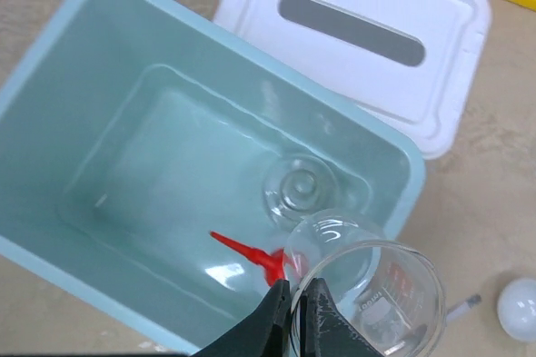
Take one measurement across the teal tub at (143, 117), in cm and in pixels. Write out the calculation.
Physical size: about 21.1 cm
Edge pixels: (107, 313), (257, 50)
Apparent size = sqrt((257 - 107)^2 + (313 - 50)^2) = 303 px
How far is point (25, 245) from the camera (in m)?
0.262
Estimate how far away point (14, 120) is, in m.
0.276
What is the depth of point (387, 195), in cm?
32.7
